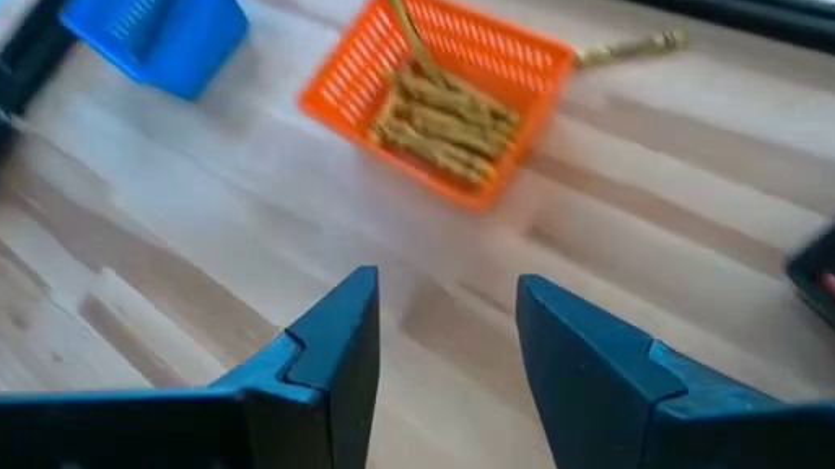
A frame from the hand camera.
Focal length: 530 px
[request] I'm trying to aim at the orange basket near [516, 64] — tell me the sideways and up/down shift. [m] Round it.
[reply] 0.06 m right / 0.02 m up
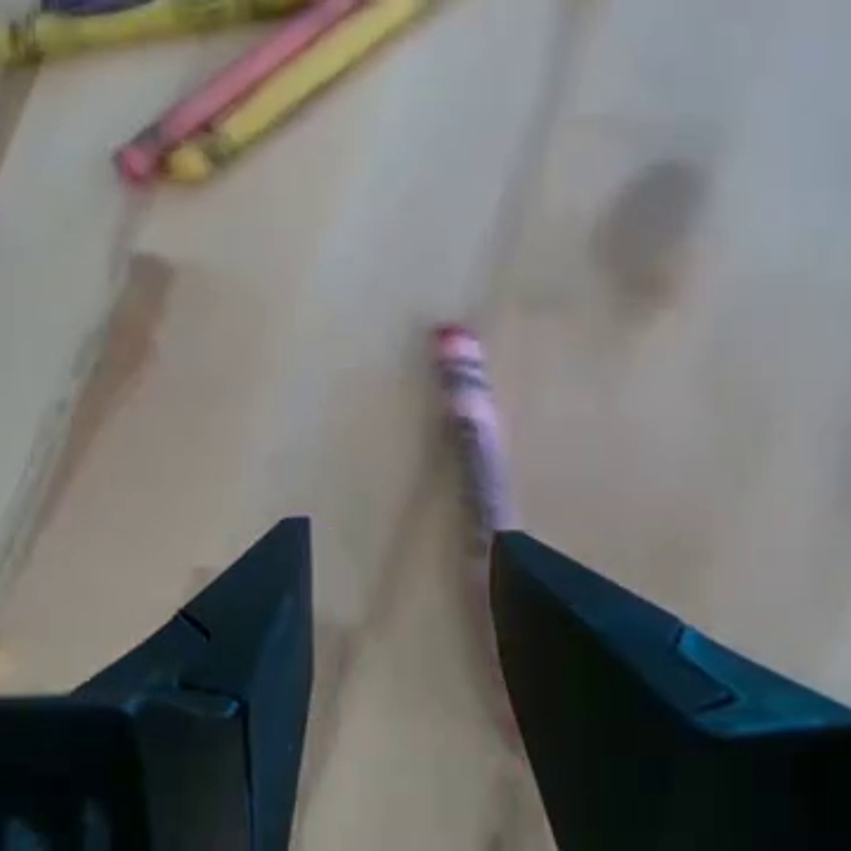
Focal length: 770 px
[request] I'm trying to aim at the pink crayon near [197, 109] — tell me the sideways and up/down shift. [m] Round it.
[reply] 0.05 m left / 0.06 m up
